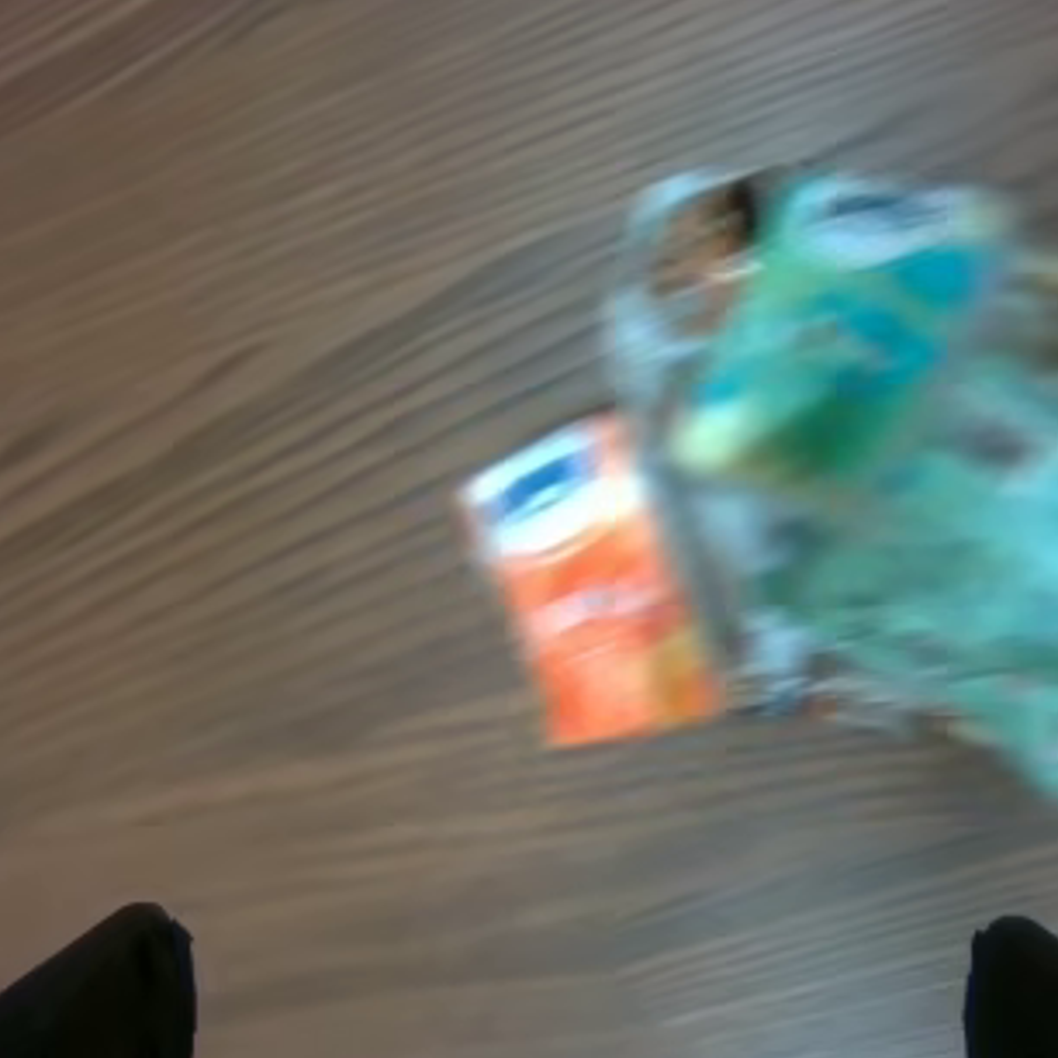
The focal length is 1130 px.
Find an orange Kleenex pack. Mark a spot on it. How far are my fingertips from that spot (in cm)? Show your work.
Where the fingertips would meet: at (603, 970), depth: about 9.5 cm
Orange Kleenex pack: at (558, 506), depth: about 26.5 cm
Forward = object depth - fingertip depth = 26.5 - 9.5 = 17.0 cm
Right of the fingertips: about -1.1 cm
Down from the fingertips: about -4.7 cm
Distance = sqrt(forward^2 + right^2 + down^2) = sqrt(17.0^2 + (-1.1)^2 + (-4.7)^2) = 17.7 cm
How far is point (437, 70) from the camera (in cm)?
29.9
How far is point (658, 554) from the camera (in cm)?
25.9
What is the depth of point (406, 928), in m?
0.352
